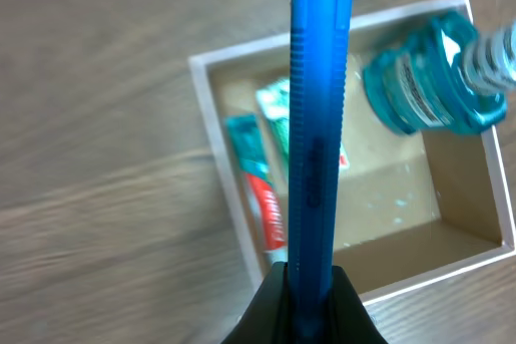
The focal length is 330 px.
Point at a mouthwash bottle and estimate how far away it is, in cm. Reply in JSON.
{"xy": [438, 82], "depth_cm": 20.3}
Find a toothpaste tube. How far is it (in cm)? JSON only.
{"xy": [241, 123], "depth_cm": 29.1}
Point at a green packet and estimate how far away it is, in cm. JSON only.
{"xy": [274, 94], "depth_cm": 30.0}
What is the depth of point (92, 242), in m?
0.296
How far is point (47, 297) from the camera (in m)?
0.294
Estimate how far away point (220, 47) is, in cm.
30.1
